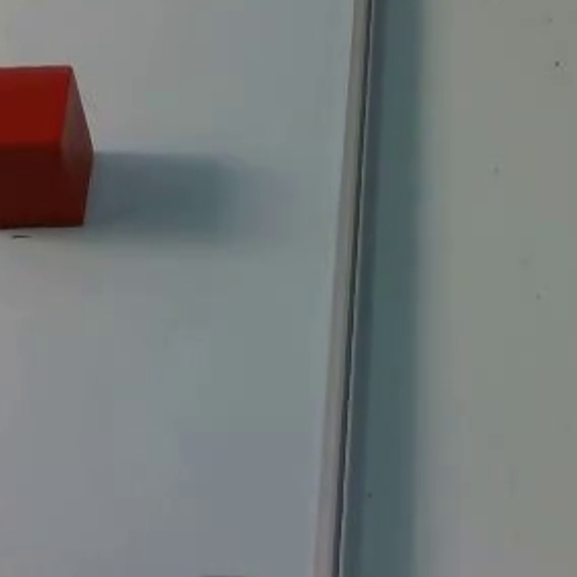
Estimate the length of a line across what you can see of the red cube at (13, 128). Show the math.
True span ~ 6.9 cm
Edges: (12, 67), (17, 229)
Apparent span = sqrt((17 - 12)**2 + (229 - 67)**2) = 162 px
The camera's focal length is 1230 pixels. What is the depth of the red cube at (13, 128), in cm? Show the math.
Distance from the camera = focal length * true span / apparent span = 1230 * 6.9 / 162 = 52.4 cm
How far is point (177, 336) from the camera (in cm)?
50.0
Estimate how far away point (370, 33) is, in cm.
62.2
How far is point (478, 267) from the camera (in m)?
0.518
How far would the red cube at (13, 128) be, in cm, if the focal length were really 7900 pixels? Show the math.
Distance from the camera = focal length * true span / apparent span = 7900 * 6.9 / 162 = 336.5 cm
